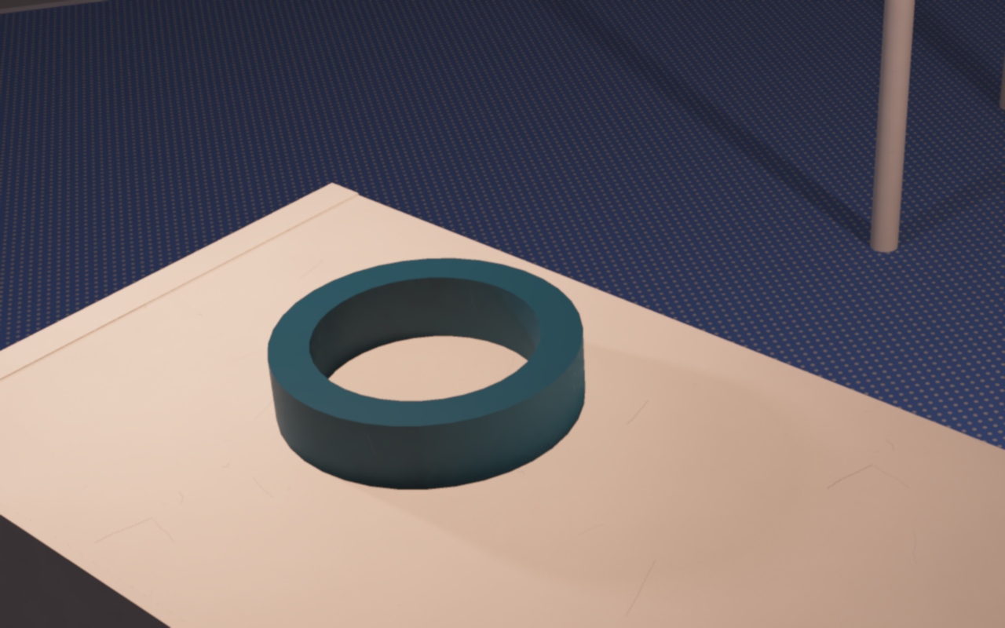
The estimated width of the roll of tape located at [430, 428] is 10.0 centimeters.
